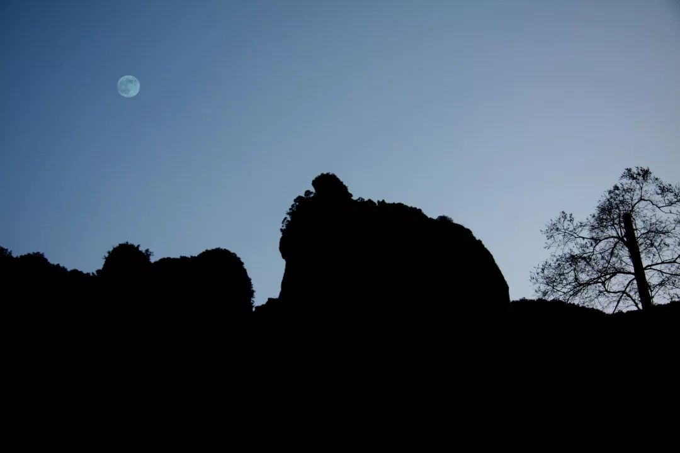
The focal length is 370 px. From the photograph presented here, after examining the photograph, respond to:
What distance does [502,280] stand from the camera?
62.5 ft

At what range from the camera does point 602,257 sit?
86.7 feet

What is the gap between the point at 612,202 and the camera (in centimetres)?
2711

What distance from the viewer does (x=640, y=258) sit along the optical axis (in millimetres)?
25609

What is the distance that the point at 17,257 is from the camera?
40.4 ft

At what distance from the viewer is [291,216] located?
1702 centimetres

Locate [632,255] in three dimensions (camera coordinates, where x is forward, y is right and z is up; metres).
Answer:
(25.77, 20.14, -1.97)

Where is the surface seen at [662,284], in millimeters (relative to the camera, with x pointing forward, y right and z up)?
(24516, 21100, -3816)

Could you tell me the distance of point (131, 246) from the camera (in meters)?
14.9

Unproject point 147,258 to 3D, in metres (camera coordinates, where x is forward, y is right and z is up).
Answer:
(15.12, -7.80, -1.31)

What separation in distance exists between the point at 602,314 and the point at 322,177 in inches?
705

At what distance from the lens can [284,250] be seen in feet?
54.2

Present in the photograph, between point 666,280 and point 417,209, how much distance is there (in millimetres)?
19949

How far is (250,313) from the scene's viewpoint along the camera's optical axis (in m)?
16.8
